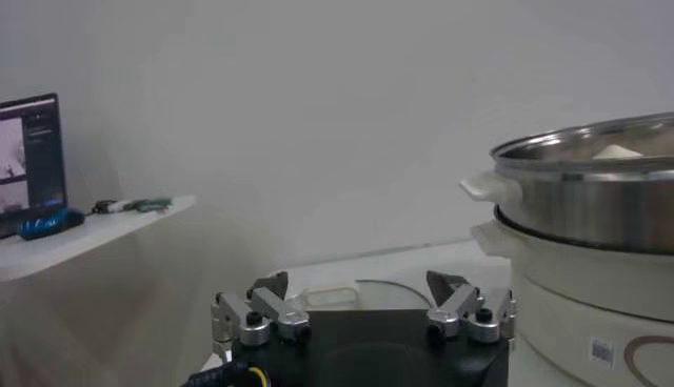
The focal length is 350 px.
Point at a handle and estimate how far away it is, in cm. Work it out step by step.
Position in the image: (488, 187)
Edge pixels: (462, 182), (522, 192)
Size in the image = sqrt((522 - 462)**2 + (192 - 182)**2) = 61 px
Real size ~ 6.4 cm
Depth = focal length * real size / size in the image = 350 * 6.4 / 61 = 36.7 cm
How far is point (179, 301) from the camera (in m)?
0.831
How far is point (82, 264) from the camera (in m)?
0.828
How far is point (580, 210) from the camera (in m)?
0.273
